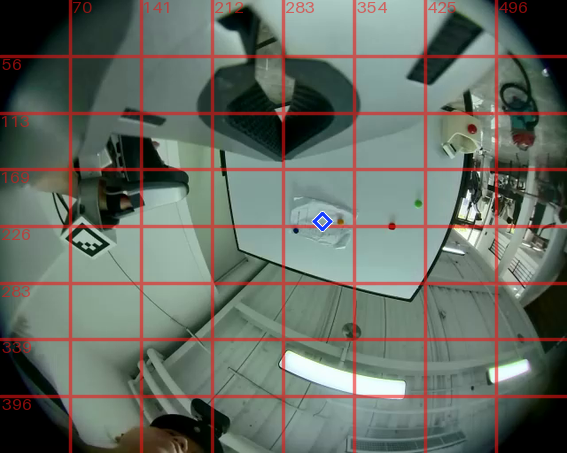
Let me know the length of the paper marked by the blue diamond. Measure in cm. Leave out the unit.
30
